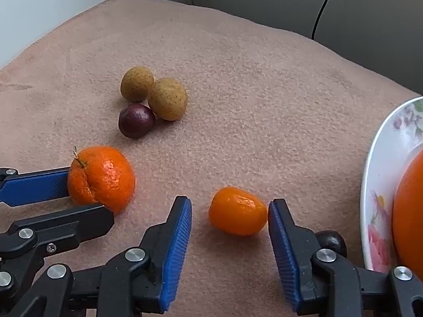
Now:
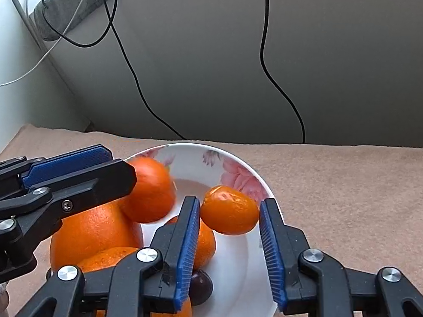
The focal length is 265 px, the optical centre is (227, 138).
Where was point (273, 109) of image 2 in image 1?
out of view
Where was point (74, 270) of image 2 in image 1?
on the gripper
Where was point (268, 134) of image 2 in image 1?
hidden
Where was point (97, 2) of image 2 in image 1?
out of view
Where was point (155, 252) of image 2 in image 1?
on the gripper
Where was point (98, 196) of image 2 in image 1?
on the gripper
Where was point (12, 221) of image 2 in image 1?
on the gripper
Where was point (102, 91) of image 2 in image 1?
out of view
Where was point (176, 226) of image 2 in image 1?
on the gripper
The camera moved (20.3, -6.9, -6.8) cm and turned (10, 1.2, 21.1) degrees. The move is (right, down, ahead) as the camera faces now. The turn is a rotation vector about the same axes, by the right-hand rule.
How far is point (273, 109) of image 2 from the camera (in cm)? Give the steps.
Same point in image 1: out of view, so can't triangulate
Estimated depth ≈ 37.1 cm
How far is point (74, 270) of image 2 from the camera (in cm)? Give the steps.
Same point in image 1: it moves with the camera, so can't triangulate
Estimated depth ≈ 6.5 cm
